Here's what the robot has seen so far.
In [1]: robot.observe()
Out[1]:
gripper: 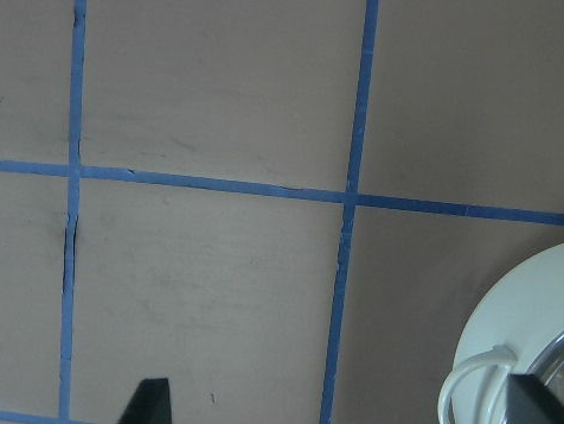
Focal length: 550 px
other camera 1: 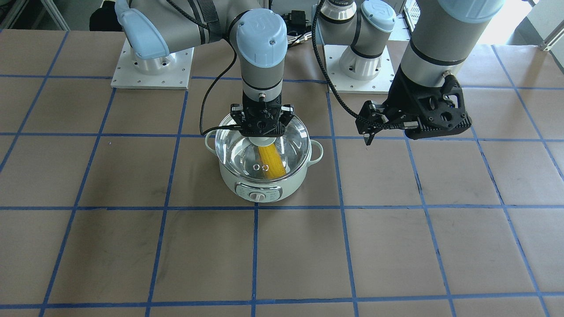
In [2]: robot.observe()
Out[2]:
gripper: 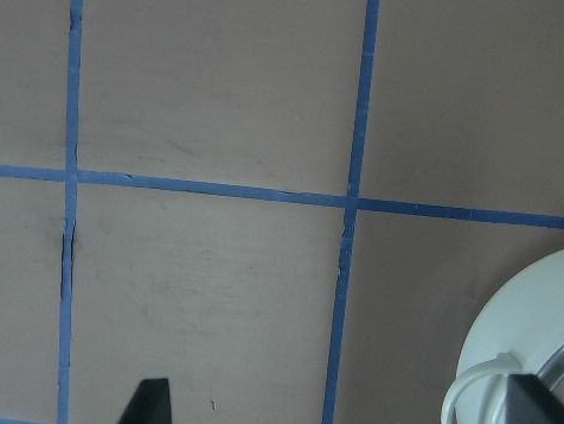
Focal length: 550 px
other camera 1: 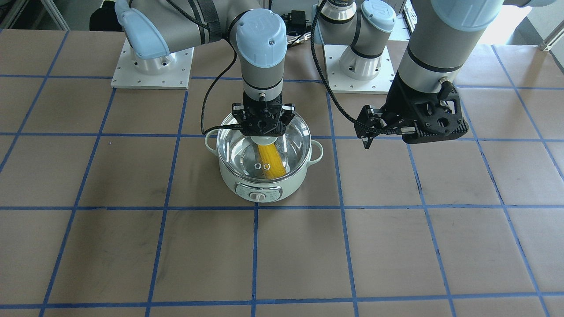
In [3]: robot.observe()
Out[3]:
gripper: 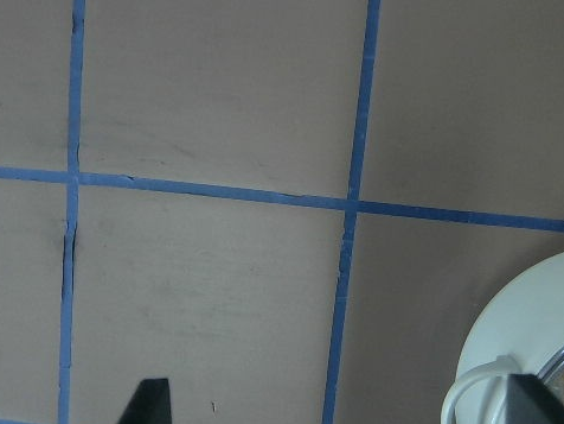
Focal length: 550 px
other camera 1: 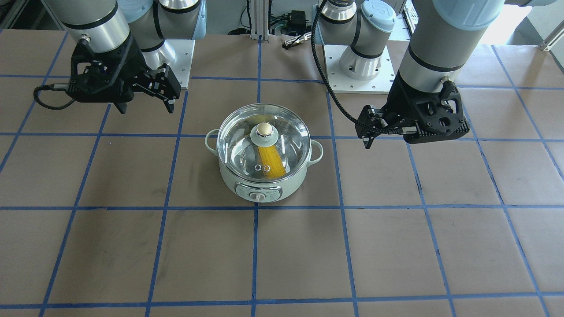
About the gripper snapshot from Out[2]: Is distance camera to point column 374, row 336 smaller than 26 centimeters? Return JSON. {"estimate": false}
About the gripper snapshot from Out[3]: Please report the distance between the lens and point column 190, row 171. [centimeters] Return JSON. {"estimate_cm": 46.5}
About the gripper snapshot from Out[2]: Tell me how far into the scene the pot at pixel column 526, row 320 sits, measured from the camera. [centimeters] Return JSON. {"estimate_cm": 37.0}
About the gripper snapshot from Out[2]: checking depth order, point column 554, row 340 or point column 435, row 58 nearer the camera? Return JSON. {"estimate": "point column 554, row 340"}
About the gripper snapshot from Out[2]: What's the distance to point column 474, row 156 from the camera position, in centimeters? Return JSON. {"estimate_cm": 44.2}
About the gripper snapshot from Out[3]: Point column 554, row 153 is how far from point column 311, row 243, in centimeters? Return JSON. {"estimate_cm": 21.1}
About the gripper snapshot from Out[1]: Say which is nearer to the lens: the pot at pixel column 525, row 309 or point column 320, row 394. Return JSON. {"estimate": "pot at pixel column 525, row 309"}
